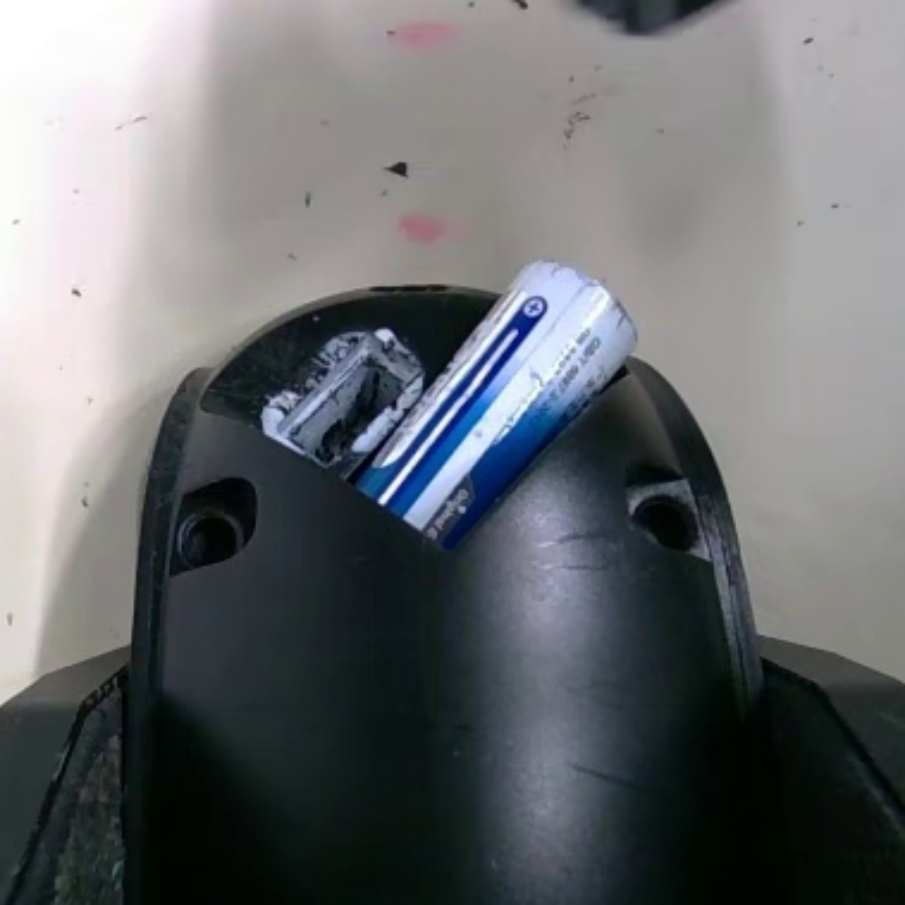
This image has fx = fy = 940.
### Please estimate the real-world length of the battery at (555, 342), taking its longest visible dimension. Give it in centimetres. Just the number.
3.1

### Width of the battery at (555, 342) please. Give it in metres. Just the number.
0.013

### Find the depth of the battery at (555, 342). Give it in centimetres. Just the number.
9.3

